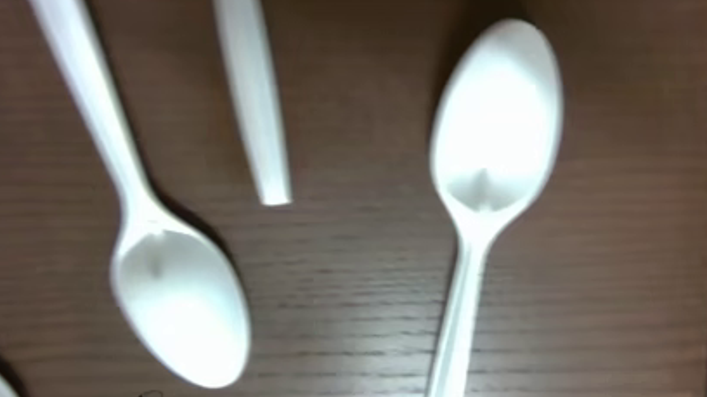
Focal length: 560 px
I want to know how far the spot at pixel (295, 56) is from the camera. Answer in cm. Around 17.6cm.
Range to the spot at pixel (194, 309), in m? I'd say 0.185m.
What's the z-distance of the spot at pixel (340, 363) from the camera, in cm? The depth is 19.5cm.
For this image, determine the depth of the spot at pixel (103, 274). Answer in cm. Estimated at 19.1cm.
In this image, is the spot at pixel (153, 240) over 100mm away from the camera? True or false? True
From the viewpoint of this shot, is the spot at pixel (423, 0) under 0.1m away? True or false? False
